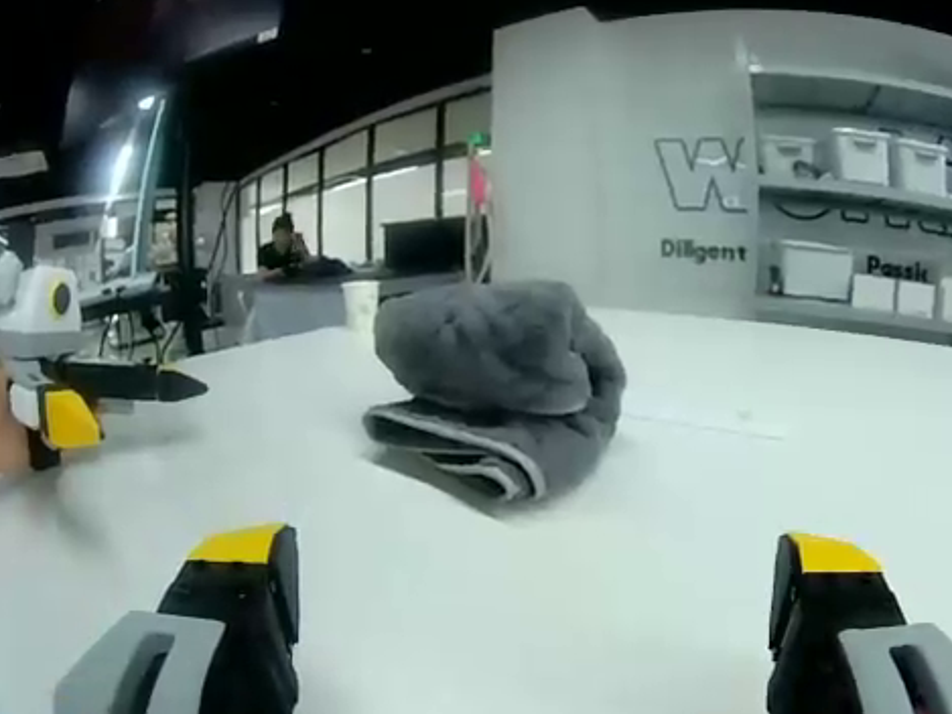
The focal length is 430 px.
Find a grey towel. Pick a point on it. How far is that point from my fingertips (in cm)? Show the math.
Where the fingertips would meet: at (558, 515), depth ≈ 12.8 cm
Grey towel: at (514, 378), depth ≈ 23.1 cm
Ahead = object depth - fingertip depth = 23.1 - 12.8 = 10.3 cm
Right of the fingertips ≈ -1.6 cm
Down from the fingertips ≈ -3.5 cm
Straight-line distance = √(ahead² + right² + down²) = √(10.3² + (-1.6)² + (-3.5)²) = 11.0 cm
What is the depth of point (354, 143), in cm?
420.1
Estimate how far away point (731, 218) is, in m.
2.23
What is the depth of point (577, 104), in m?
2.46
